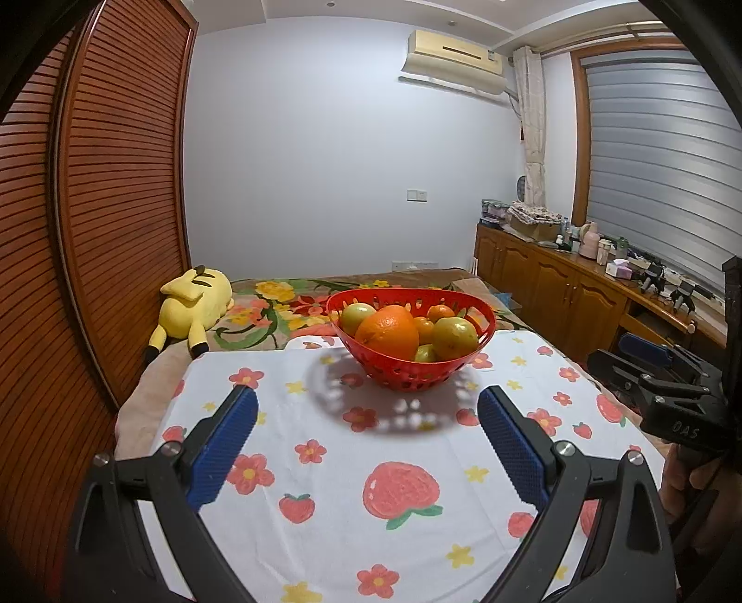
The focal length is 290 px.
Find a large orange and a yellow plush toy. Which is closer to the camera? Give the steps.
Large orange: at (387, 331), depth ≈ 33.7 cm
Yellow plush toy: at (199, 296), depth ≈ 88.7 cm
Comparison: 33.7 < 88.7
Answer: large orange
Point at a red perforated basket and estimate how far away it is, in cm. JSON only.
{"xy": [395, 373], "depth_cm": 33.5}
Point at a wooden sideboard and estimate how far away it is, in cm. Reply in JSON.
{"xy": [573, 304], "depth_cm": 134.8}
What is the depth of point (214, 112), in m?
1.517
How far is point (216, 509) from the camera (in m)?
0.200
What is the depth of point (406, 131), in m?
1.887
